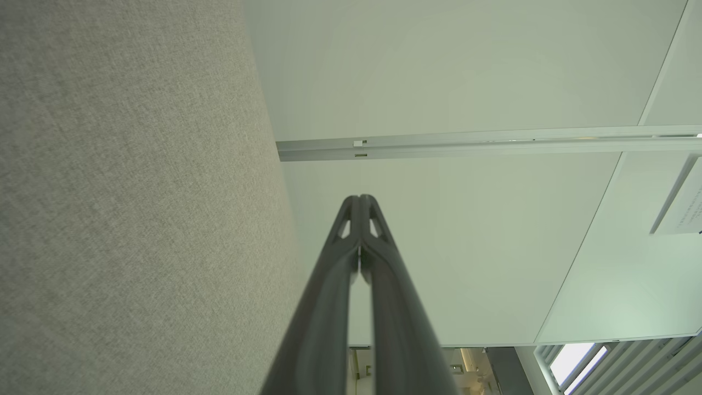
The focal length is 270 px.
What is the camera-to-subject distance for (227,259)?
256 mm

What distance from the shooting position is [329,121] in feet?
2.33

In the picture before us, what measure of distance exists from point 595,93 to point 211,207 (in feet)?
2.71

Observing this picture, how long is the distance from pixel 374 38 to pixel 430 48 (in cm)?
12.9

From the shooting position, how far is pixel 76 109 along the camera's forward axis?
0.413 ft

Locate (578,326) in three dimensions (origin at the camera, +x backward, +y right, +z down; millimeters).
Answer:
(-1020, 897, 558)

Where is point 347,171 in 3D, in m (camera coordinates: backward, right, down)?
(-0.792, -0.013, -0.047)

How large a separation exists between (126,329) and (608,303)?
54.32 inches

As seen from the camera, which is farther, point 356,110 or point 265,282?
point 356,110

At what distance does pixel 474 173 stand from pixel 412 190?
179mm

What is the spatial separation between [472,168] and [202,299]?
0.71 metres

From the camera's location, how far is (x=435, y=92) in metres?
0.65

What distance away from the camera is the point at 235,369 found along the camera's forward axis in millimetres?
261

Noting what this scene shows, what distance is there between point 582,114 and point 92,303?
0.89 m

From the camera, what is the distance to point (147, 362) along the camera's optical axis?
164 mm

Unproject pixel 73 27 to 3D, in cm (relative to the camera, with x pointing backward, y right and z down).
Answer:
(-12.3, -13.9, -7.9)

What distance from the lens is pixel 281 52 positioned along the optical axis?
2.056ft

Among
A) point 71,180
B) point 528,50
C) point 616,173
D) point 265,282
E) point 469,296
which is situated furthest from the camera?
point 469,296

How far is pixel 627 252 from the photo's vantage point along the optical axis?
2.687ft

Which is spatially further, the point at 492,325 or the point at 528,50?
the point at 492,325

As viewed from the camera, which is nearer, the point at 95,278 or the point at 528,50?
the point at 95,278

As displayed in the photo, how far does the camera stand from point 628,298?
3.024ft

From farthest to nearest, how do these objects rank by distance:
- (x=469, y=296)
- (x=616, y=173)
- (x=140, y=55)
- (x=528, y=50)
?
(x=469, y=296), (x=616, y=173), (x=528, y=50), (x=140, y=55)
